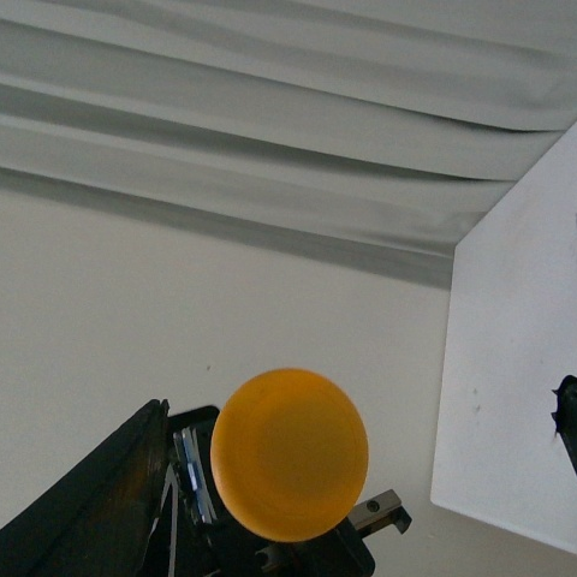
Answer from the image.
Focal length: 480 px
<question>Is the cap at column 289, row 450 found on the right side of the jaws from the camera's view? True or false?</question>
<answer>false</answer>
